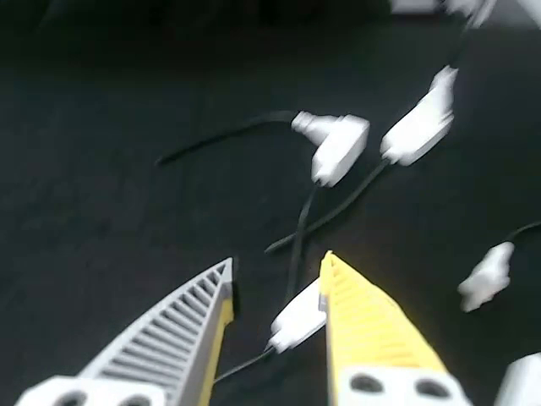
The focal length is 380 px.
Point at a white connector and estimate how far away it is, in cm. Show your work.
Location: (298, 320)
Edge pixels: (286, 306), (311, 334)
Size in the image = sqrt((311 - 286)^2 + (334 - 306)^2) = 38 px
True size ≈ 2.1 cm
Distance = focal length * true size / size in the image = 380 * 2.1 / 38 = 21.0 cm
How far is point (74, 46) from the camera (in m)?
0.398
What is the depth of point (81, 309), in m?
0.246
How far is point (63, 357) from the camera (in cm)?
23.0
